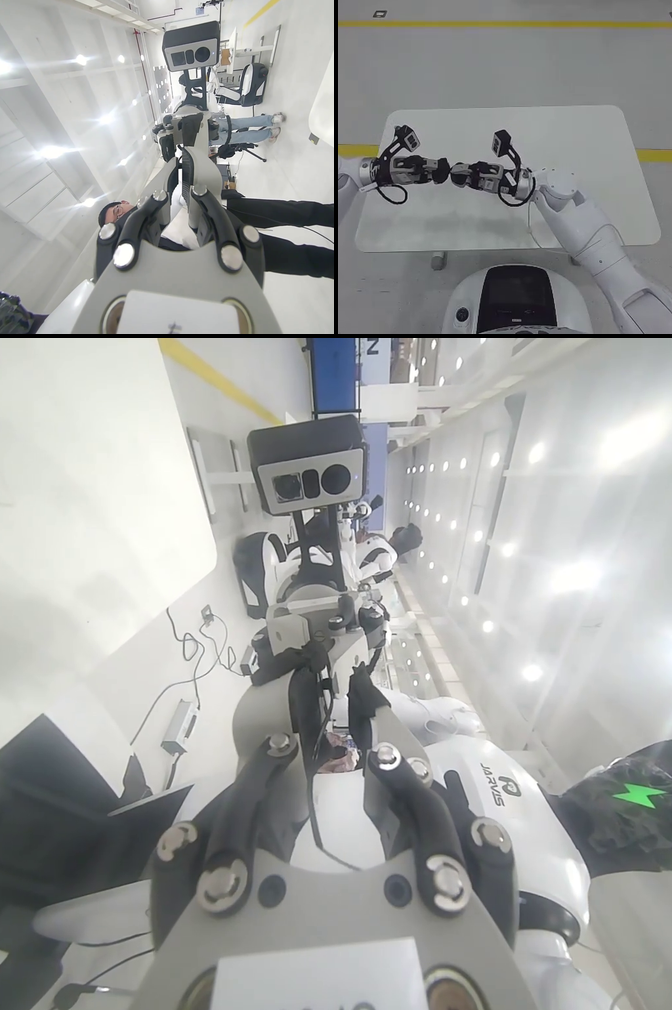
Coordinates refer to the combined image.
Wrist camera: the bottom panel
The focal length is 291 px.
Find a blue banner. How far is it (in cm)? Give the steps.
Position in the image: (339, 357)
Endpoints: (312, 375), (356, 373)
Apparent size = √((356 − 312)² + (375 − 373)²) = 44 px
Actual size ≈ 72.8 cm
Depth = focal length × actual size ÷ apparent size = 291 × 72.8 ÷ 44 = 481.5 cm
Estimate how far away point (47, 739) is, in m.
0.604
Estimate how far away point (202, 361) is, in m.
1.830
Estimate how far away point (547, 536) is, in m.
4.568
